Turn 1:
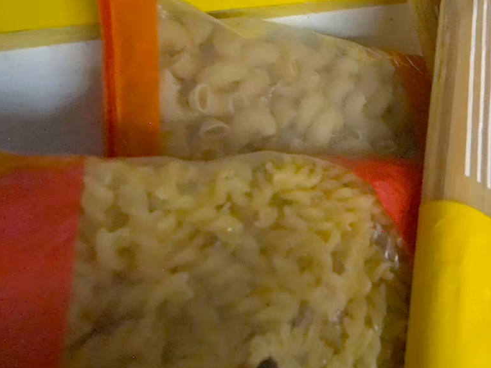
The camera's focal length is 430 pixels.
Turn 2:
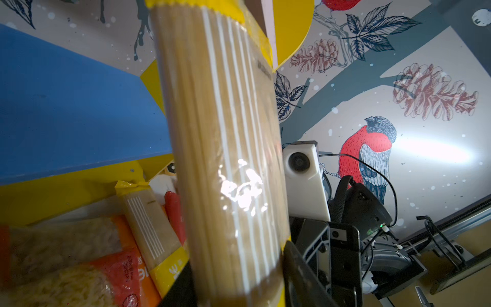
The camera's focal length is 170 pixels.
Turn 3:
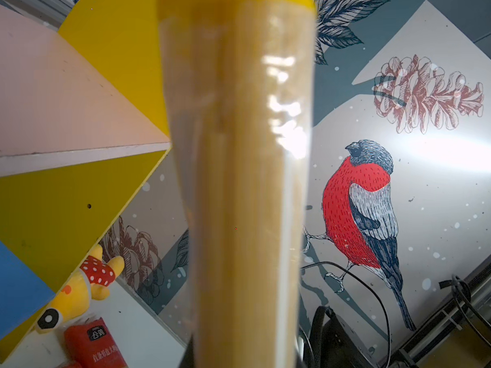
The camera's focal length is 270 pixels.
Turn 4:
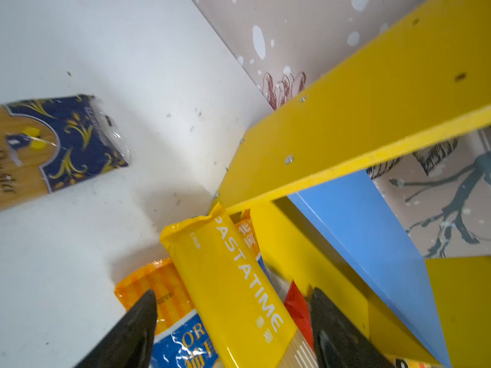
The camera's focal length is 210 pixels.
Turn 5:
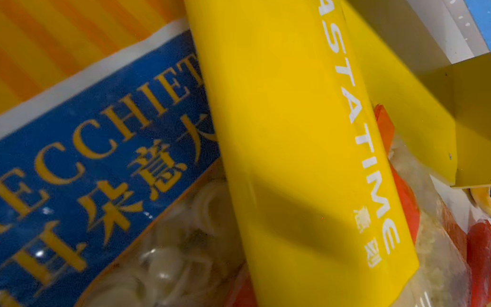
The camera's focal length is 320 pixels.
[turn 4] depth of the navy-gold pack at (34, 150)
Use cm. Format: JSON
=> {"answer_cm": 16.0}
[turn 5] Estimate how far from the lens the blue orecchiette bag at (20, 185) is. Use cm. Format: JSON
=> {"answer_cm": 10.6}
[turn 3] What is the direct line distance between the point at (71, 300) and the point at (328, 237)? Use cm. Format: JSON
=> {"answer_cm": 55.6}
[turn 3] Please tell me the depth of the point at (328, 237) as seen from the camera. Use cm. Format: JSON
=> {"answer_cm": 69.2}
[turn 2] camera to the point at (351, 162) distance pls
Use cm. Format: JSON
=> {"answer_cm": 63.7}
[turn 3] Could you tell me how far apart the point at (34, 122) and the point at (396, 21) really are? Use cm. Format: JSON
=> {"answer_cm": 70.3}
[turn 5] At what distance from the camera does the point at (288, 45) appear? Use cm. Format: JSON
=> {"answer_cm": 13.0}
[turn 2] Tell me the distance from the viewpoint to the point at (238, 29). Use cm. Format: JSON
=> {"answer_cm": 6.2}
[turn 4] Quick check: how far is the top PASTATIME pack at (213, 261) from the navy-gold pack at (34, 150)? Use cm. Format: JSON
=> {"answer_cm": 17.8}
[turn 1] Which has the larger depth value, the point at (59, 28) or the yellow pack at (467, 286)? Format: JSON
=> {"answer": "point at (59, 28)"}
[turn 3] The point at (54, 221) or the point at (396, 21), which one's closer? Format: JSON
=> {"answer": "point at (54, 221)"}
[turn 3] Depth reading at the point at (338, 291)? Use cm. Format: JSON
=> {"answer_cm": 71.4}
